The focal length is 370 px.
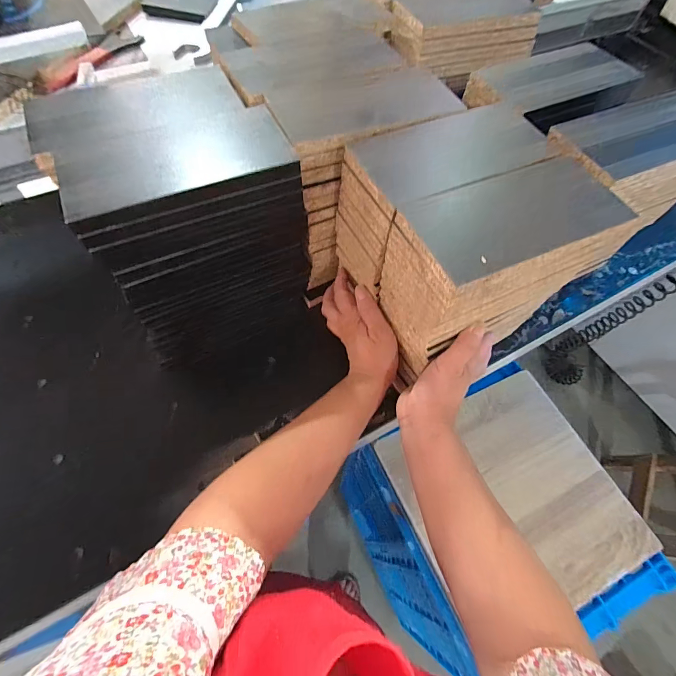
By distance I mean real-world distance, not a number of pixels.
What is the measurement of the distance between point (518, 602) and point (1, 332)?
2.101 ft

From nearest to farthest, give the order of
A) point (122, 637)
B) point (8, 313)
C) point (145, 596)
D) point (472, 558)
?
point (122, 637)
point (145, 596)
point (472, 558)
point (8, 313)

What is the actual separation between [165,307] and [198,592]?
0.913 feet

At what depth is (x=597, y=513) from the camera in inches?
25.61

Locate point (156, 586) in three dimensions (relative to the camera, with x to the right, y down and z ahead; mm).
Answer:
(-109, 150, 220)

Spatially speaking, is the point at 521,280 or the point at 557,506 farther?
the point at 557,506

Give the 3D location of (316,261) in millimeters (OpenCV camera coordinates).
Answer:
(-28, -98, 465)

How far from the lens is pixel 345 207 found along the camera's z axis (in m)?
0.38

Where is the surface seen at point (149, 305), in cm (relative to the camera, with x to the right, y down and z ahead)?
(-19.9, -3.4, 38.6)

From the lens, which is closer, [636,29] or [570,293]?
[570,293]

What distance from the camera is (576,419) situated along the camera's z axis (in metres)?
1.46

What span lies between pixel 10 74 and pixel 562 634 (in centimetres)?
94.1

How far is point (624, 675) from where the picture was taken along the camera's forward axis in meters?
1.16

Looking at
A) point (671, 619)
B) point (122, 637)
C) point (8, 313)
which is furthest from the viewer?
point (671, 619)

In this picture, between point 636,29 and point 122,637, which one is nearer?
point 122,637

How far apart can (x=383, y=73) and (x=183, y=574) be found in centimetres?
50.2

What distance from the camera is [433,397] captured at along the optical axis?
348 mm

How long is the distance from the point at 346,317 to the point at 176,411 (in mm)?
234

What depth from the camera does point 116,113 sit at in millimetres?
363

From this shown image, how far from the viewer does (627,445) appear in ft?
5.02

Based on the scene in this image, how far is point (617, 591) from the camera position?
62.4cm

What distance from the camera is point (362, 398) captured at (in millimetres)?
387

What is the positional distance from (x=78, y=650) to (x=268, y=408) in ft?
1.19
